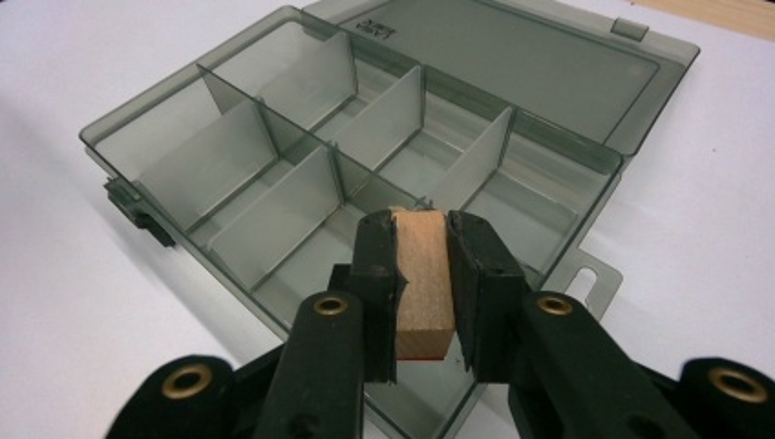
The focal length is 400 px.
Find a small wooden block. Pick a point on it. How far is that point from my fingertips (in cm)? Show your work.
Where the fingertips would meet: pixel (418, 242), depth ≈ 11.2 cm
Small wooden block: pixel (426, 315), depth ≈ 8.5 cm
Forward = object depth - fingertip depth = 8.5 - 11.2 = -2.7 cm
Right of the fingertips ≈ 0.0 cm
Down from the fingertips ≈ 1.4 cm
Distance = √(forward² + right² + down²) = √((-2.7)² + 0.0² + 1.4²) = 3.0 cm
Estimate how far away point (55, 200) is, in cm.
21.0
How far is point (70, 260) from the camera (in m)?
0.189
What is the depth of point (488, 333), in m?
0.071
